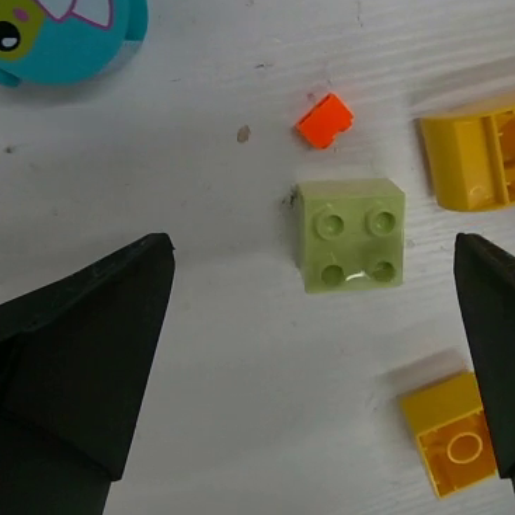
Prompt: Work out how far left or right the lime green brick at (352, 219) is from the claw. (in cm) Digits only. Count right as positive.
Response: 1.3

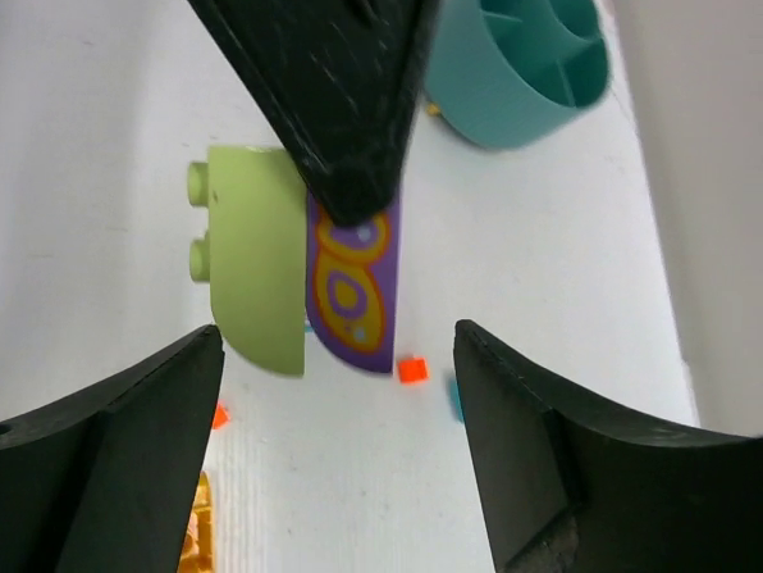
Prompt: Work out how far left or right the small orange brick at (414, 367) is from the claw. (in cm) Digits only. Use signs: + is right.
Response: 4.6

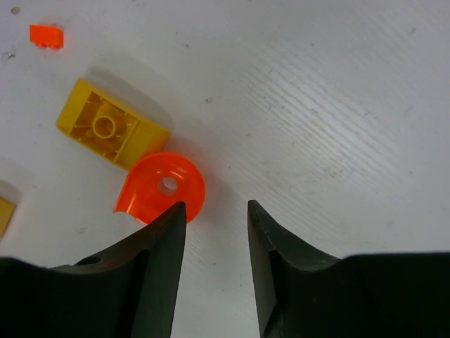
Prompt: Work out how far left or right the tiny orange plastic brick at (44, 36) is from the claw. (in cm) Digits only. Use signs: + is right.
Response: -10.3

